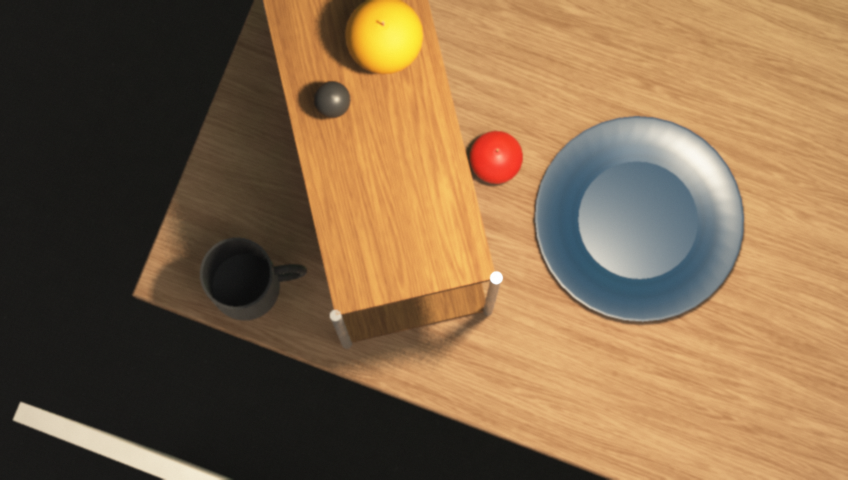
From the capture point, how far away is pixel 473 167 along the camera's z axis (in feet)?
7.053

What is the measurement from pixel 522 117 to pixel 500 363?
303 mm

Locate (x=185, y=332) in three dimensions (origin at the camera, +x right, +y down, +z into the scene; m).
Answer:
(-0.398, 0.154, 3.002)

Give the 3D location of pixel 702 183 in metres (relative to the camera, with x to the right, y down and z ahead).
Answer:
(0.337, -0.068, 2.173)

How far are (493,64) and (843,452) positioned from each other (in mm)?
628

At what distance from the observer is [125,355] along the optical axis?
2.995 meters

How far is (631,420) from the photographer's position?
2135 mm

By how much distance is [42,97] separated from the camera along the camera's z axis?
10.072 feet

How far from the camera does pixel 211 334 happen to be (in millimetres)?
3001

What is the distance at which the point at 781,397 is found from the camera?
213.9cm

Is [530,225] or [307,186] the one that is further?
[530,225]

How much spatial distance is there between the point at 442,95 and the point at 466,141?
27.2 cm

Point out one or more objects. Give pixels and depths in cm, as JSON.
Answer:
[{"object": "plate", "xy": [639, 218], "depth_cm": 217.2}, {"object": "ball", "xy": [331, 99], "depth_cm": 188.3}]

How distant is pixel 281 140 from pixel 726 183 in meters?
0.542

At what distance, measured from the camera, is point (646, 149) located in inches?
85.87

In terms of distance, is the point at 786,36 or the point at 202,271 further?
the point at 786,36

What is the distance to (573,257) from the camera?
2.157 meters

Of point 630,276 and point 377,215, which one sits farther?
point 630,276
